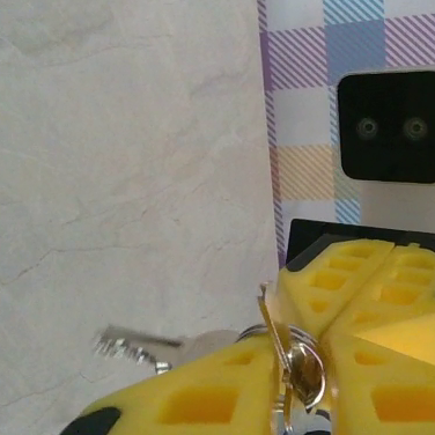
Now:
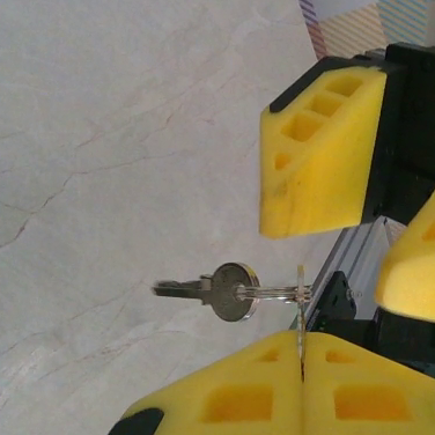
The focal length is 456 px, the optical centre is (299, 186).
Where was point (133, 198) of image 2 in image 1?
[95, 284]
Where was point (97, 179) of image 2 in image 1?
[70, 260]
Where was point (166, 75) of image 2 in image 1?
[151, 172]
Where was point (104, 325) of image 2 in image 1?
[33, 417]
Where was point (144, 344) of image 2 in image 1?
out of view
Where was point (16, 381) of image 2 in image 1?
out of view
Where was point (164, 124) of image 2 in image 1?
[139, 216]
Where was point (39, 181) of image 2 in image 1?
[20, 252]
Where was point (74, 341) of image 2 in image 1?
out of view
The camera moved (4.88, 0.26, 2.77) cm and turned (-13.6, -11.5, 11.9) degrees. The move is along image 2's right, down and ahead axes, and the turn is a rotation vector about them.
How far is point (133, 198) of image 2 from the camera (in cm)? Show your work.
In image 1: (95, 284)
Lens distortion: small
Without the rotation = (95, 284) rotated by (13.6, 11.5, -11.9) degrees = (212, 199)
Parallax in x = 212 - 133 = 79 px
Pixels from centre = 212 - 299 = -87 px
Depth = (focal length · move right - pixels from centre · move ahead) / parallax = (456 · 4.88 - (-87) · 2.77) / 79 = (2225.28 - (-240.99)) / 79 = 2466.27 / 79 = 31.2 cm
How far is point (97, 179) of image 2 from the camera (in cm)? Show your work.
In image 1: (70, 260)
Lens distortion: small
Without the rotation = (70, 260) rotated by (13.6, 11.5, -11.9) degrees = (186, 183)
Parallax in x = 186 - 97 = 89 px
Pixels from centre = 186 - 299 = -113 px
Depth = (focal length · move right - pixels from centre · move ahead) / parallax = (456 · 4.88 - (-113) · 2.77) / 89 = (2225.28 - (-313.01)) / 89 = 2538.29 / 89 = 28.5 cm
